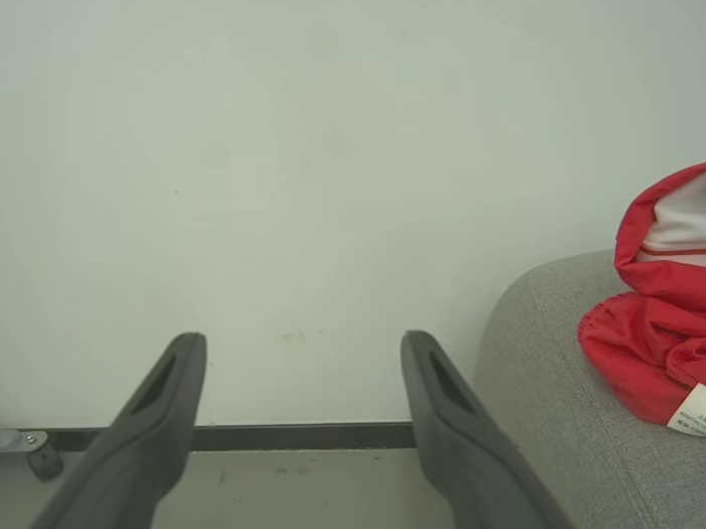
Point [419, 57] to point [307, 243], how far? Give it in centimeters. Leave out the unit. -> 24
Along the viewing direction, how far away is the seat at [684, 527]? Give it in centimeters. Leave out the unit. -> 25
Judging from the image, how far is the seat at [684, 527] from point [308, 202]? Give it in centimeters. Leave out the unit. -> 47
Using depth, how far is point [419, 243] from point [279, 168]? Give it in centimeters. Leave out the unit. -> 19
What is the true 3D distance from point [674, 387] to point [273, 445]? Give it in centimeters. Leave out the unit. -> 62
